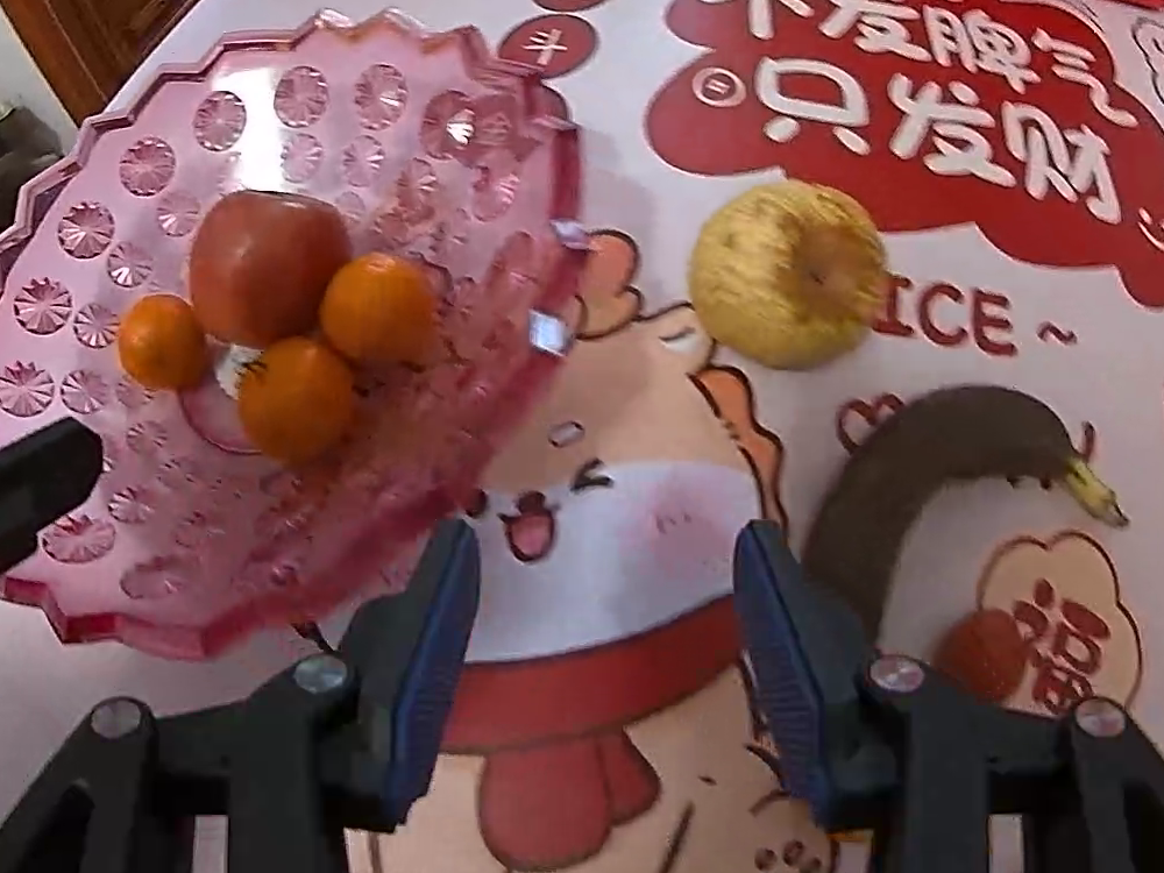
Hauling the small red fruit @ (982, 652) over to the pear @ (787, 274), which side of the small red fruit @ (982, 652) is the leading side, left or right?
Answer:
left
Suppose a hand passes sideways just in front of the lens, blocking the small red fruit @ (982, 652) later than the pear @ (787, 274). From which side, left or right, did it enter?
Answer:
left
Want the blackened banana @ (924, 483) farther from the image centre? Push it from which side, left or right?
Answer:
left
